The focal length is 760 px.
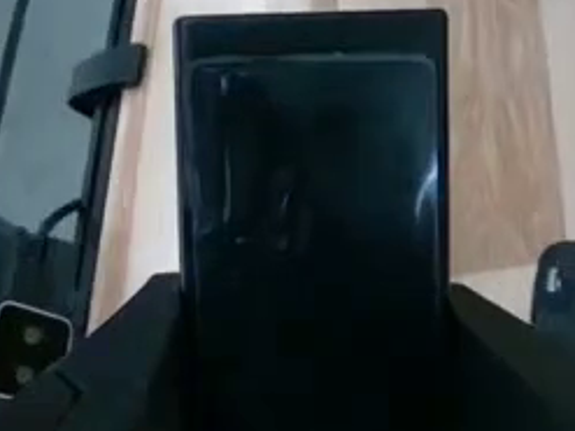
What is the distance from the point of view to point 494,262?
0.882 feet

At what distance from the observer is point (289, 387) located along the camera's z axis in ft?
0.32

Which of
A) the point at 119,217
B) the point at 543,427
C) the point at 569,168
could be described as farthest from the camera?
the point at 119,217

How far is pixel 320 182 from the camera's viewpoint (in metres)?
0.09

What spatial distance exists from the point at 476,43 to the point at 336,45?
0.750 feet

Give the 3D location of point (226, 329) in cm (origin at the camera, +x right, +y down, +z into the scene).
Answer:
(-0.8, 1.4, 9.5)

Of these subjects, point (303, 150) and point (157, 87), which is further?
point (157, 87)

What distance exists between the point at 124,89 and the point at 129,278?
4.59 inches

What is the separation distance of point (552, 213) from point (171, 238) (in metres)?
0.18

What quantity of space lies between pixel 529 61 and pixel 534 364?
229mm

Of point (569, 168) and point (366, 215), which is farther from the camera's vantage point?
point (569, 168)

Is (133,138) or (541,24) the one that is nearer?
(541,24)

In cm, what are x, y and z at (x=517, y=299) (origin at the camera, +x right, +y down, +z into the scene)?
(7.7, 2.8, 26.0)

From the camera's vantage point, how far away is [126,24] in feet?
1.47

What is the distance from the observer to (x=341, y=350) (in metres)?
0.10

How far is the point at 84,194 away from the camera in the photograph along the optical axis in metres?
0.41

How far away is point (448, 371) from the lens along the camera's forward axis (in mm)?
94

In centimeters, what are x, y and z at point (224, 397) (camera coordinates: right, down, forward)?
(-0.8, 2.3, 9.5)

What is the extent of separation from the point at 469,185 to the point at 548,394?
0.22 m

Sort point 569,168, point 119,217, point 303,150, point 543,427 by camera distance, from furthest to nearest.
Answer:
point 119,217, point 569,168, point 303,150, point 543,427

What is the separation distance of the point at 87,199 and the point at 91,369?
347 millimetres

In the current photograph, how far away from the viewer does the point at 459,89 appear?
0.30m

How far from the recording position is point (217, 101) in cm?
9.1
